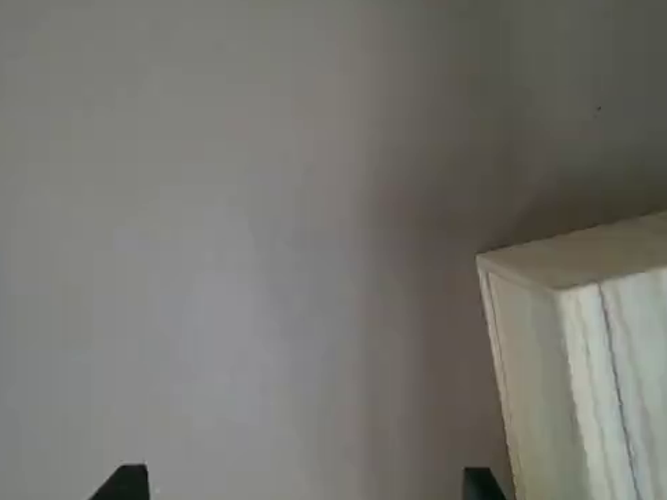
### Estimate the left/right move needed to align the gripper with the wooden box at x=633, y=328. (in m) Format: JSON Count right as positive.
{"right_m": 0.202}

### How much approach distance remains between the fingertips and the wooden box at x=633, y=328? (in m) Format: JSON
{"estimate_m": 0.205}

